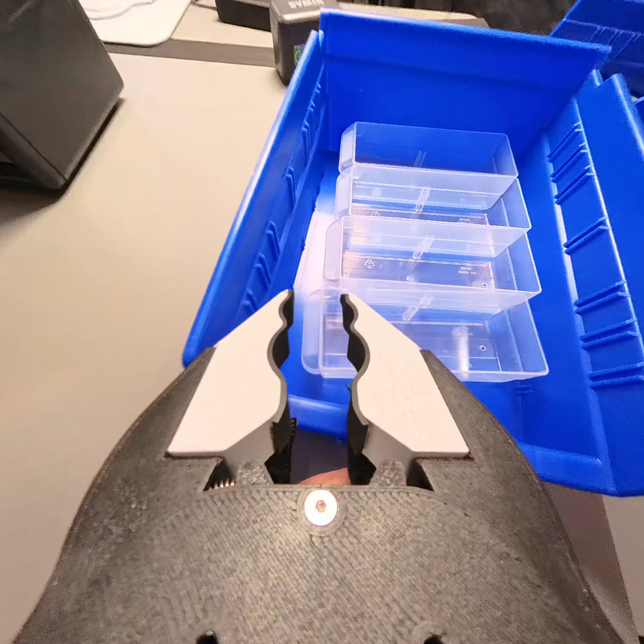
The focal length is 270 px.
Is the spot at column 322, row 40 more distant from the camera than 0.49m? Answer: No.
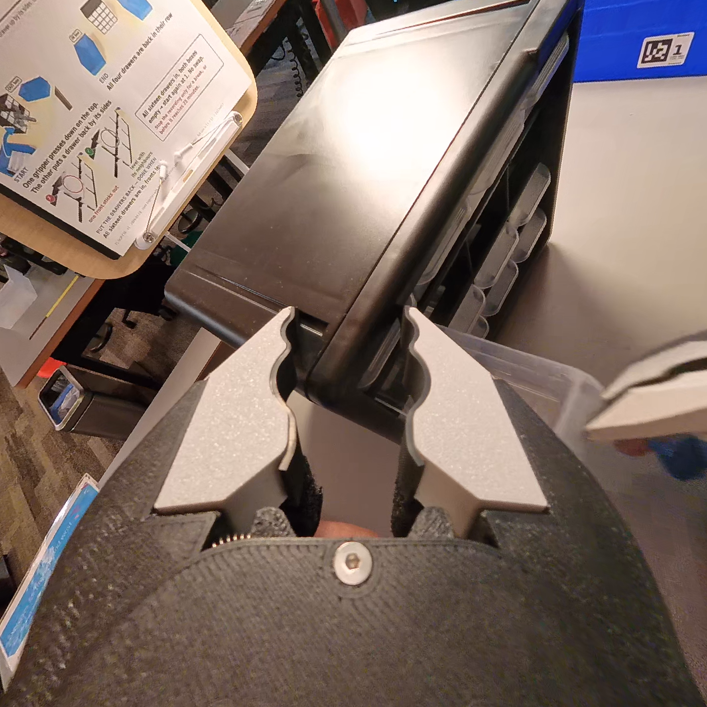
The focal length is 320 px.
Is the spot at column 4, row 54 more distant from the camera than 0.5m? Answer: No.
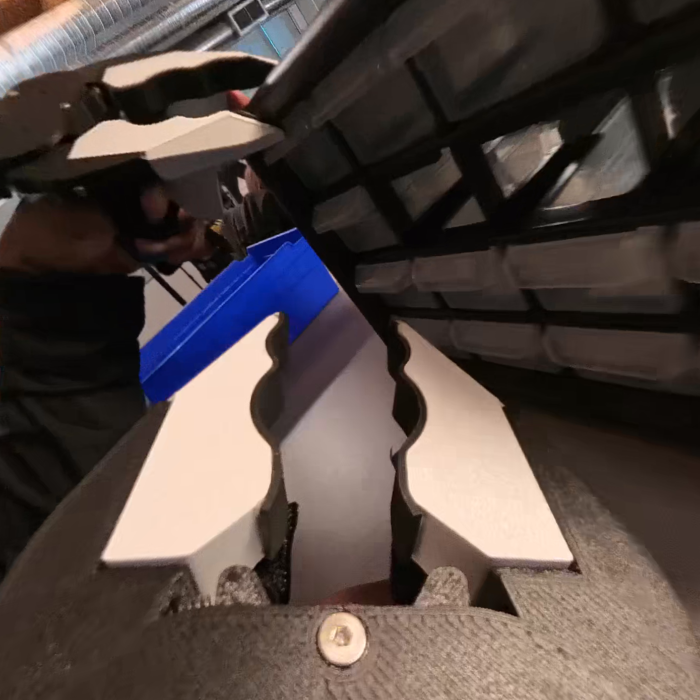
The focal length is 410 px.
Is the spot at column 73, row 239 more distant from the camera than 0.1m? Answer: Yes.
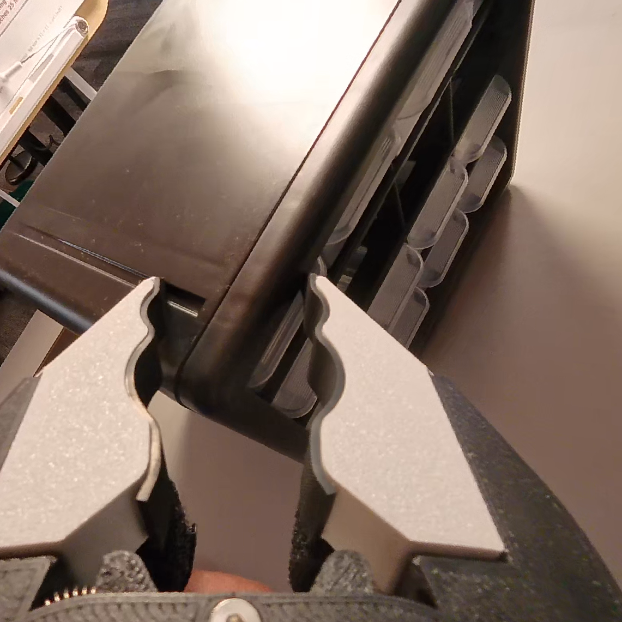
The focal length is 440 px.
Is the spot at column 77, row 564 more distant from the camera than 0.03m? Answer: Yes.
